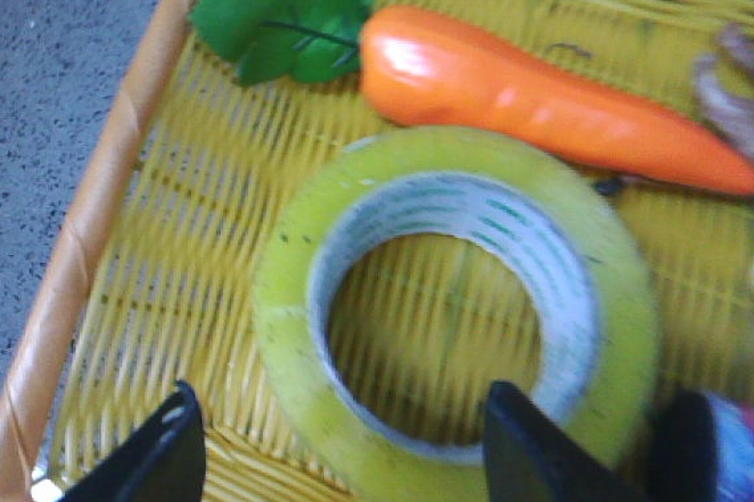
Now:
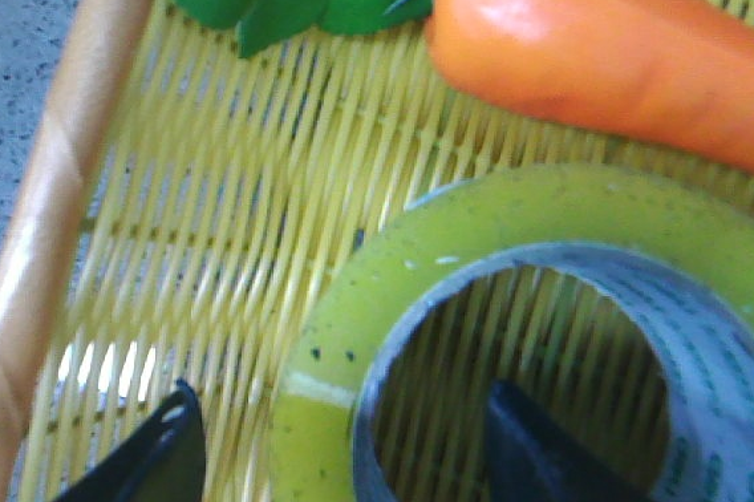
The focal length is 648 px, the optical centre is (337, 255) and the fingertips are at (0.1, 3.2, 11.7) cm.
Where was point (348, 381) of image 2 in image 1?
[305, 255]
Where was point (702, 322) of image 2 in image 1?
[537, 232]
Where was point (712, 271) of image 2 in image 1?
[532, 186]
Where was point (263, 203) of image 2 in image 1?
[251, 190]
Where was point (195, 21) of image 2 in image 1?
[211, 55]
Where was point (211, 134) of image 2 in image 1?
[218, 133]
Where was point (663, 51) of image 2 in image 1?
[503, 76]
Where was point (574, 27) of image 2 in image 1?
[449, 62]
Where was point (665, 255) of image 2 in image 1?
[504, 179]
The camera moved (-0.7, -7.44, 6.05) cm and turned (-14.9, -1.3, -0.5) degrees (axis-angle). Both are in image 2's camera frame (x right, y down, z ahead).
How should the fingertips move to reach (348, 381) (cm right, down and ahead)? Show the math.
In image 1: (305, 255)
Lens distortion: small
Without the rotation = (305, 255) rotated by (14.9, 1.3, 0.5) degrees = (320, 82)
Shift in y = 82 - 381 = -299 px
Pixels from centre = 82 - 255 = -173 px
Depth = (focal length * move down - pixels from centre * move ahead) / shift = (648 * (-7.44) - (-173) * 6.05) / (-299) = (-4821.12 - (-1046.65)) / (-299) = -3774.47 / (-299) = 12.6 cm
Right of the camera = (x - centre x) * depth / focal length = (348 - 337) * 12.6 / 648 = 0.2 cm
Down from the camera = (y - centre y) * depth / focal length = (381 - 255) * 12.6 / 648 = 2.4 cm
From the fingertips = (right, down, depth) - fingertips = (0.2, 2.4, 12.6) - (0.1, 3.2, 11.7) = (0.1, -0.8, 0.9) cm
Between the fingers? maybe
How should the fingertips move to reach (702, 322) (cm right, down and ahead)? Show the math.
In image 1: (537, 232)
Lens distortion: small
Without the rotation = (537, 232) rotated by (14.9, 1.3, 0.5) degrees = (564, 59)
Shift in y = 59 - 322 = -263 px
Pixels from centre = 59 - 255 = -196 px
Depth = (focal length * move down - pixels from centre * move ahead) / shift = (648 * (-7.44) - (-196) * 6.05) / (-263) = (-4821.12 - (-1185.8)) / (-263) = -3635.32 / (-263) = 13.8 cm
Right of the camera = (x - centre x) * depth / focal length = (702 - 337) * 13.8 / 648 = 7.8 cm
Down from the camera = (y - centre y) * depth / focal length = (322 - 255) * 13.8 / 648 = 1.4 cm
From the fingertips = (right, down, depth) - fingertips = (7.8, 1.4, 13.8) - (0.1, 3.2, 11.7) = (7.7, -1.8, 2.1) cm
Between the fingers? no
